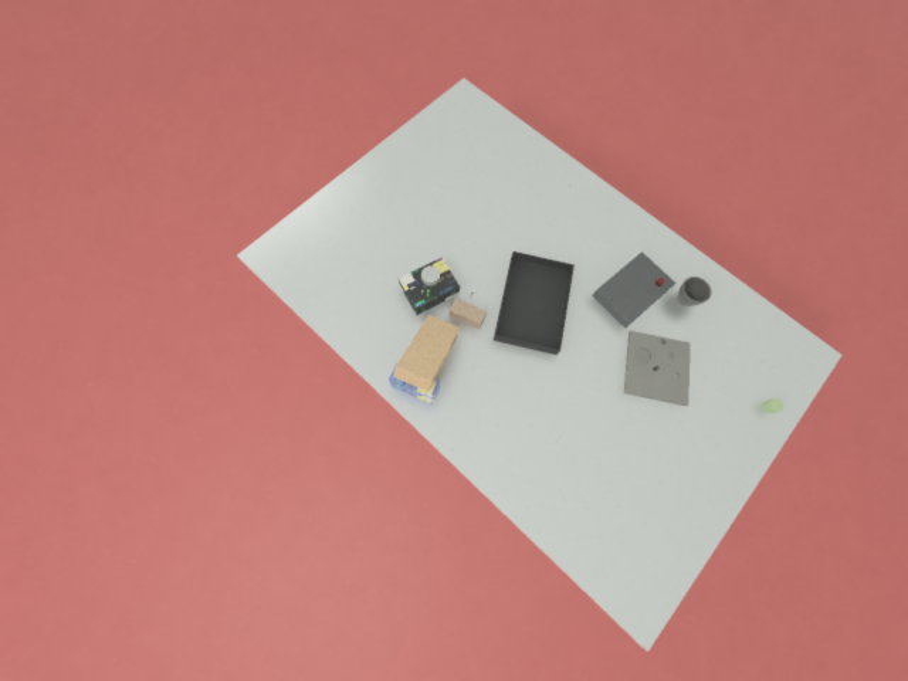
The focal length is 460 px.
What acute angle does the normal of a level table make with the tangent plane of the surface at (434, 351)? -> around 63 deg
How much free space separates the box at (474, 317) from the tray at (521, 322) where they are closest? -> around 0.03 meters
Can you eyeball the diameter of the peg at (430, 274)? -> around 0.05 meters
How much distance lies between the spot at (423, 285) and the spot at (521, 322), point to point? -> around 0.27 meters
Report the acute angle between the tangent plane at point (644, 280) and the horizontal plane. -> around 0 deg
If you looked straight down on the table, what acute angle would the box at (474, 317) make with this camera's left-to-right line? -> around 25 deg
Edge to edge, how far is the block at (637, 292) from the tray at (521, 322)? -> around 0.06 meters
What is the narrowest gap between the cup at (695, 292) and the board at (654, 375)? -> around 0.10 meters
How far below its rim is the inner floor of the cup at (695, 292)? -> around 0.05 meters
